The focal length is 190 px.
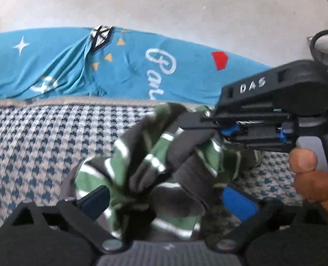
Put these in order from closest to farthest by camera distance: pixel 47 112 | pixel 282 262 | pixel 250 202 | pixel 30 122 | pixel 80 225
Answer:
pixel 282 262 → pixel 80 225 → pixel 250 202 → pixel 30 122 → pixel 47 112

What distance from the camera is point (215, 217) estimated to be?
0.237 meters

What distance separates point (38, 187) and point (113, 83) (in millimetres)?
293

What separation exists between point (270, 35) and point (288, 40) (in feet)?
0.357

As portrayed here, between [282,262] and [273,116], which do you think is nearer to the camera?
[282,262]

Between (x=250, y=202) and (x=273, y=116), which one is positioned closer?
(x=250, y=202)

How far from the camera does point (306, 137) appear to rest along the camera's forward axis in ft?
0.425

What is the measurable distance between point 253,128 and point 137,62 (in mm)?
336

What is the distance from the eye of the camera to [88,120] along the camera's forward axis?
0.352 metres

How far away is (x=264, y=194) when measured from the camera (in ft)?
0.955

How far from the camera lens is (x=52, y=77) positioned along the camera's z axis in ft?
1.232

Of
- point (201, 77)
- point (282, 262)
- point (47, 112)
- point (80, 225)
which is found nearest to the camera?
point (282, 262)

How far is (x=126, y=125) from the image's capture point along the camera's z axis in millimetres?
362

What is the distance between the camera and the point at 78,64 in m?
0.390

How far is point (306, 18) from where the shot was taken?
55.6 cm

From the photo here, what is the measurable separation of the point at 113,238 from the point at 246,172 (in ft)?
1.032

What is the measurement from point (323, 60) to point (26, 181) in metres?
1.181

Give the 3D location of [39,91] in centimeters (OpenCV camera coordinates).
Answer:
(-28.7, -9.9, 37.3)

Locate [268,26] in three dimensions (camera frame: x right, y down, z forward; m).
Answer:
(0.377, -0.396, 0.552)

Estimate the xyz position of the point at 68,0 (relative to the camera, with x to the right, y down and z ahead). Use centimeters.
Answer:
(-24.9, -35.0, 37.1)

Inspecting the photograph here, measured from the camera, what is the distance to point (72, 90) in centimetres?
40.0

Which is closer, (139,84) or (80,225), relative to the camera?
(80,225)

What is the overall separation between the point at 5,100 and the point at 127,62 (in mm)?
310
